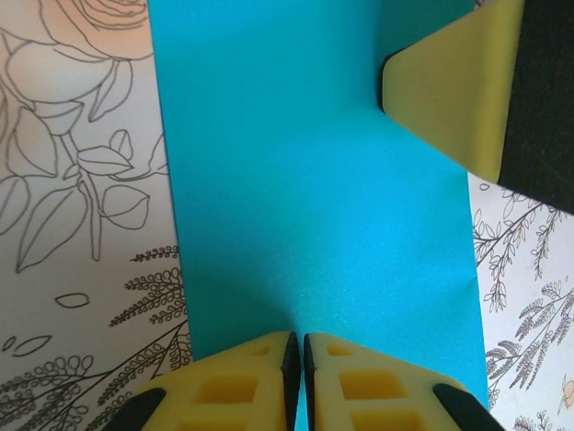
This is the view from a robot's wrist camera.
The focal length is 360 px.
Tell me the distance from the viewpoint to point [291, 99]. Report lengths in cm. Return JSON.
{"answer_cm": 8.8}
Between point [288, 11] and point [182, 237], what's the distance (cm)? Return JSON.
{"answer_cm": 5.9}
What's the z-distance of point [303, 187] from the camera (cm)? Return JSON.
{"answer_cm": 9.1}
